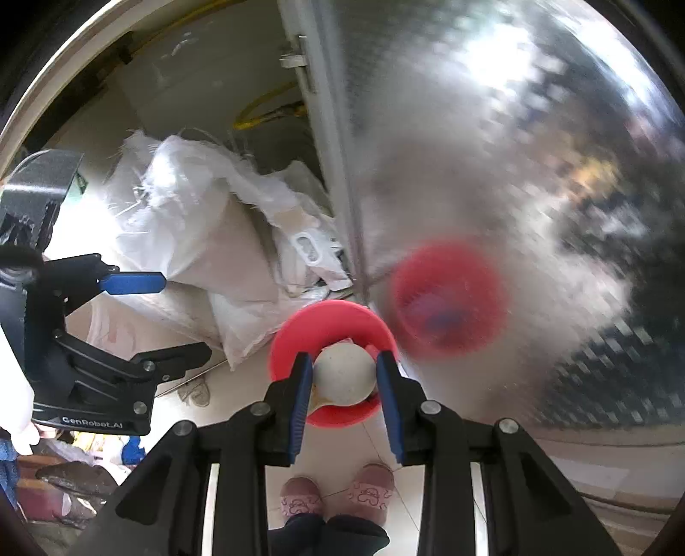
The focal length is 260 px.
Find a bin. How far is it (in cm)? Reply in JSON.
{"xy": [299, 329], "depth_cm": 47.2}
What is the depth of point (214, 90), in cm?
30.1
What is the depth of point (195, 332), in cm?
45.7
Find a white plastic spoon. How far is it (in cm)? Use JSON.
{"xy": [344, 377], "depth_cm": 11.0}
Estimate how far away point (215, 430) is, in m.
0.07
